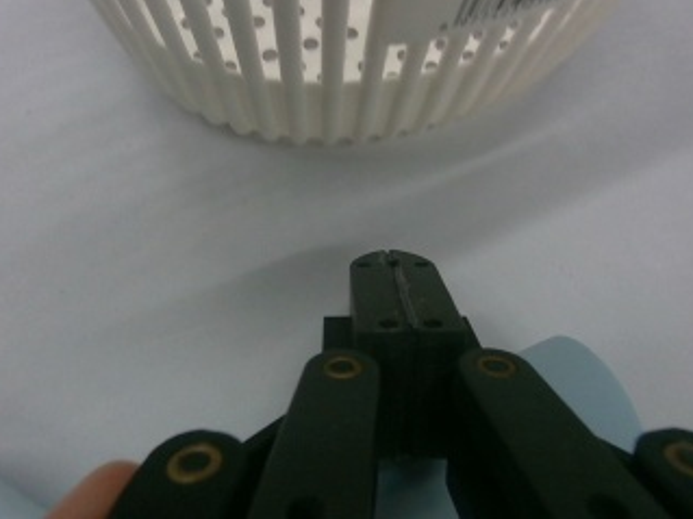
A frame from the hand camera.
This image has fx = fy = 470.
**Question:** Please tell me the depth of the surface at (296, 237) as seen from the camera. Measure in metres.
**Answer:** around 0.12 metres

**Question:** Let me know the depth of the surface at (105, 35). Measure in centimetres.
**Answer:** around 14 centimetres

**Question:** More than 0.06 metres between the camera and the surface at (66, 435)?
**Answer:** yes

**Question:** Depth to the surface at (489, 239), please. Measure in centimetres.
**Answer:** around 13 centimetres

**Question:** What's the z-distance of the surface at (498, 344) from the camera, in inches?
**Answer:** around 5 inches

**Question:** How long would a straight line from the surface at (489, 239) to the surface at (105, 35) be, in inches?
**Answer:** around 5 inches

